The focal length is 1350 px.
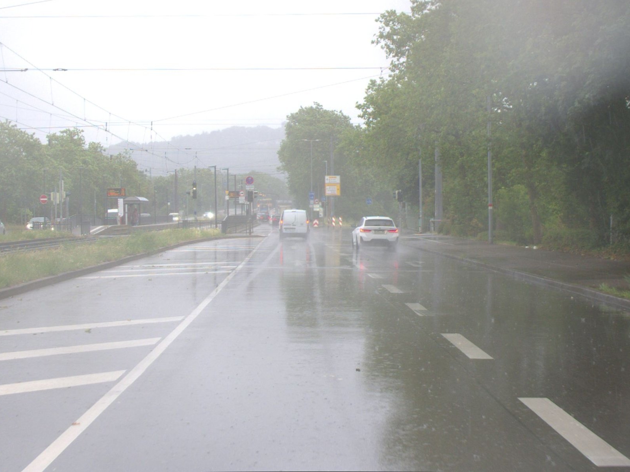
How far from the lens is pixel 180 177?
61.6 ft

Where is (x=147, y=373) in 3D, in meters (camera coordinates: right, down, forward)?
(-1.61, 1.31, 12.92)

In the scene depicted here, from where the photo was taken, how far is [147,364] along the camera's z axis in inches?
543

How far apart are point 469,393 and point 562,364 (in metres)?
1.33

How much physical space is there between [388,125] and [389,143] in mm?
251

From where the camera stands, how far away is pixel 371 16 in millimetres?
18543

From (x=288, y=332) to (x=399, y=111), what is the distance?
11.1 feet

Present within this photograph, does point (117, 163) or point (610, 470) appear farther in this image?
point (117, 163)

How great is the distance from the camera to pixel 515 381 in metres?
18.4

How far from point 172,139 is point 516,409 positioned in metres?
5.98

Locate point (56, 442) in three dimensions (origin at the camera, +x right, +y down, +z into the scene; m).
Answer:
(-1.74, 1.38, 9.11)

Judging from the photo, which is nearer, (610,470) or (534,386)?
(610,470)

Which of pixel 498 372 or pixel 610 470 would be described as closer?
pixel 610 470

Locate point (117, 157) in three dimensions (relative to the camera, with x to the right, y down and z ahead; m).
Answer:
(-2.70, -1.06, 18.47)

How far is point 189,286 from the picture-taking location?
18.8m

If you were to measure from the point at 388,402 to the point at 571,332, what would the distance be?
270 cm

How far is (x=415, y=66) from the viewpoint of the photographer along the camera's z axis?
18592mm

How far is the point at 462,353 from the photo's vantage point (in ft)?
60.8

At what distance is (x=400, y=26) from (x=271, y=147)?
2.43m

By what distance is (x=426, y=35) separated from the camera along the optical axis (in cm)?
1856

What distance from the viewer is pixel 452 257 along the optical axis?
18.6m
